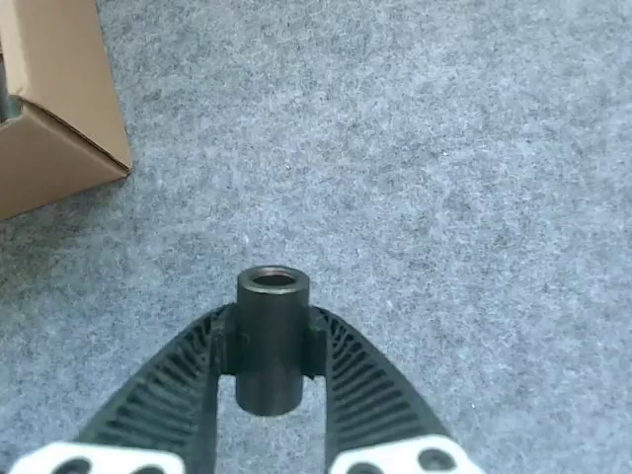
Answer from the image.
**Guess how far the point at <314, 269> is from the lens.**
18.1 cm

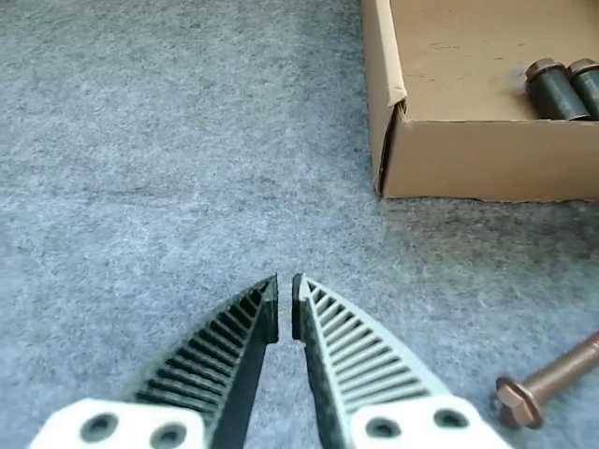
**Guess how far the point at <191, 121> is from the lens.**
24.2 cm

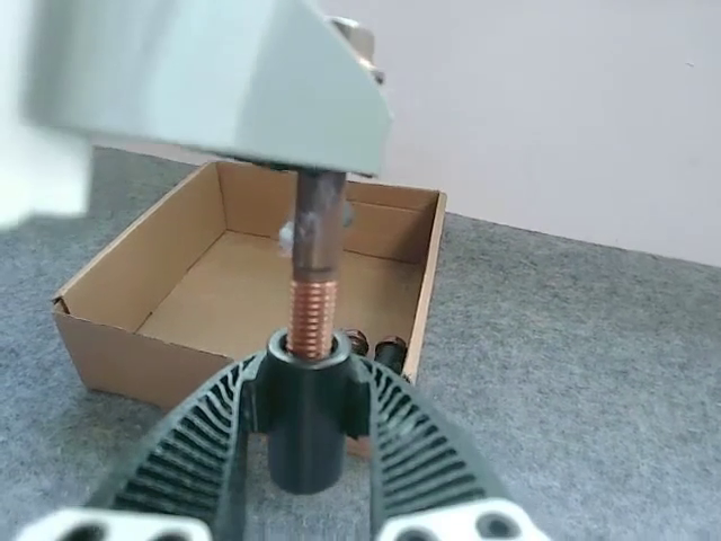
**Guess how far the black sleeve at <305, 418> is from the lens.**
10.8 cm

